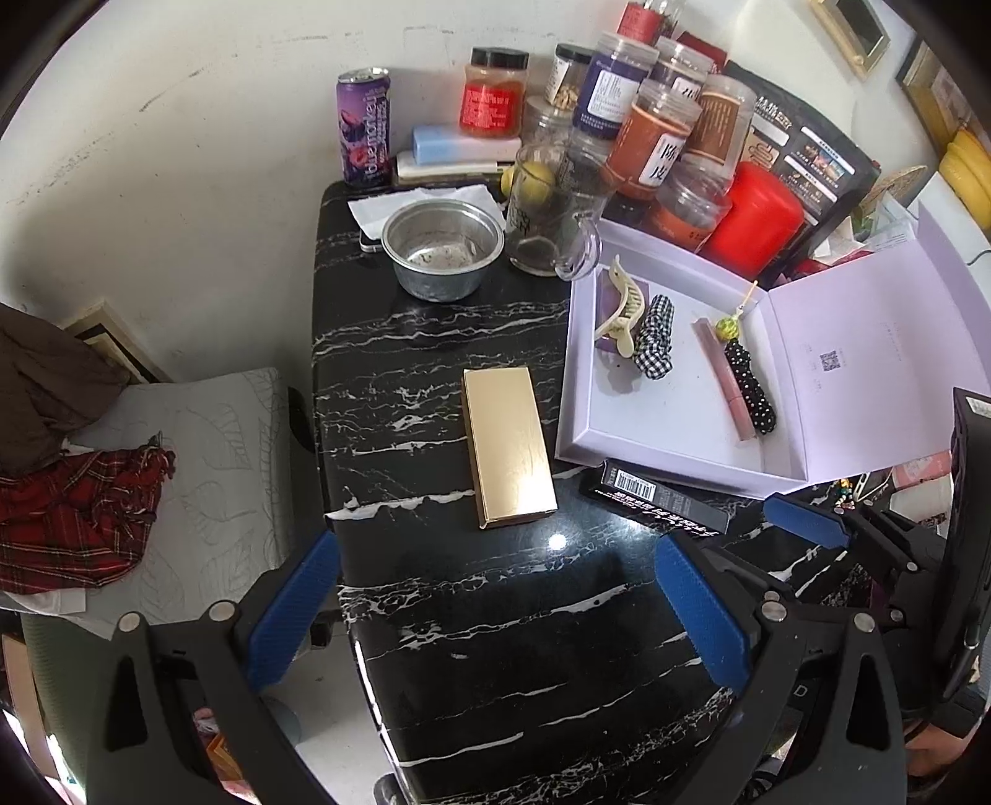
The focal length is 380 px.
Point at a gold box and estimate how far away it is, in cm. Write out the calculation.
Position in the image: (508, 446)
Edge pixels: (491, 369), (520, 522)
Size in pixels = sqrt((520 - 491)^2 + (522 - 369)^2) = 156 px
True size: about 10.1 cm
Distance from the camera = focal length * true size / size in pixels = 380 * 10.1 / 156 = 24.6 cm
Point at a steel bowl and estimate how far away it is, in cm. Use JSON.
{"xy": [443, 248], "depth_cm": 32.9}
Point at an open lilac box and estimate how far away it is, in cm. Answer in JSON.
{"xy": [669, 428], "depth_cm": 29.8}
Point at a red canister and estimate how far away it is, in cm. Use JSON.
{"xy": [753, 220], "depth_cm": 29.7}
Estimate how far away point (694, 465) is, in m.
0.242
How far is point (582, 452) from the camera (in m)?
0.258
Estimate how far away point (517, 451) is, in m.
0.233
